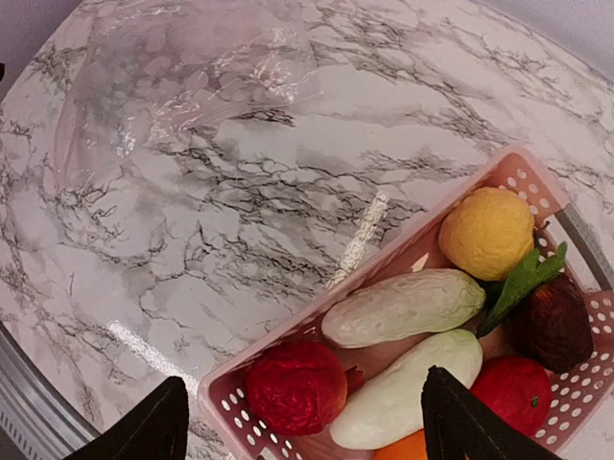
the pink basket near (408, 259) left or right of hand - Right
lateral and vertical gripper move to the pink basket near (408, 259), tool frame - Right: 3.7 in and down: 2.2 in
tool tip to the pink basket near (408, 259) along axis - 6.7 in
